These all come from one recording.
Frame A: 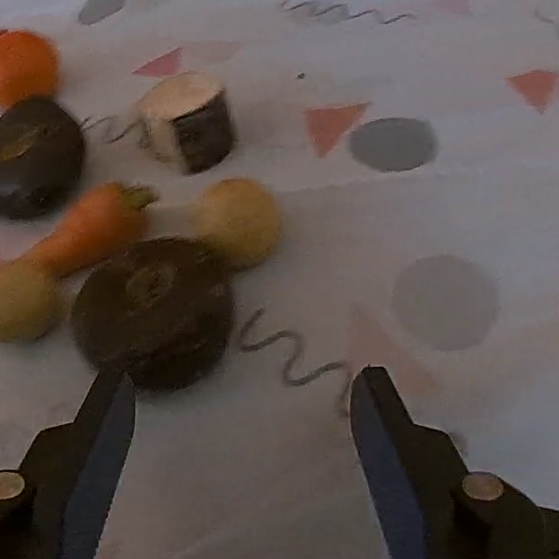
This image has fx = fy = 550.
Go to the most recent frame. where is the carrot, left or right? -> Left
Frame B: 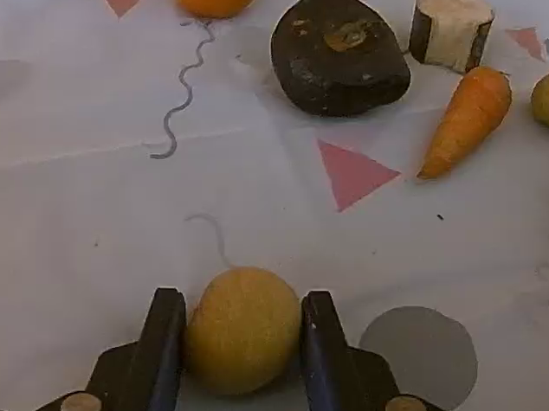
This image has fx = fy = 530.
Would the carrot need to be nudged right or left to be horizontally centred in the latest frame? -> Left
